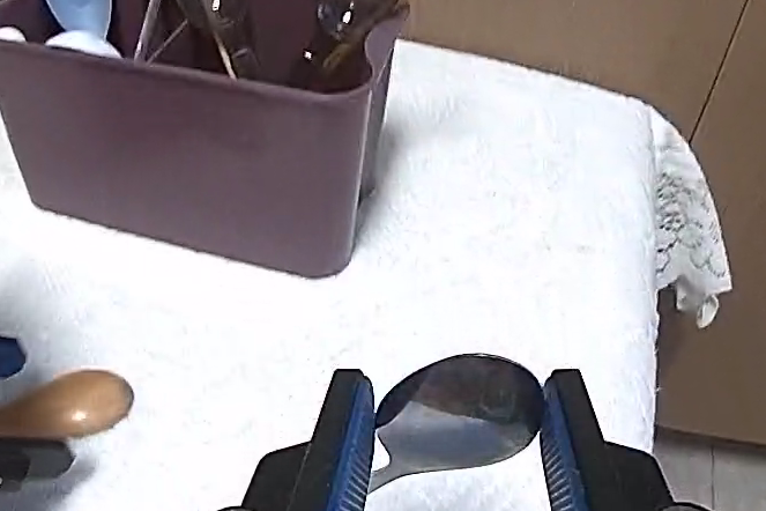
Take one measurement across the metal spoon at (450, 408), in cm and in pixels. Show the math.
Actual size: about 2.3 cm
Opposite edges: (440, 360), (464, 470)
Apparent size = sqrt((464 - 440)^2 + (470 - 360)^2) = 113 px
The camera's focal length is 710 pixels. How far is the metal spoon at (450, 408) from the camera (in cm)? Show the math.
Distance from the camera = focal length * actual size / apparent size = 710 * 2.3 / 113 = 14.5 cm
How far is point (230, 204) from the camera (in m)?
0.29
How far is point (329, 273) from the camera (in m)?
0.32
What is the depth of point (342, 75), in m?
0.29
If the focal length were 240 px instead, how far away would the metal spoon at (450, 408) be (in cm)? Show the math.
Distance from the camera = focal length * actual size / apparent size = 240 * 2.3 / 113 = 4.9 cm
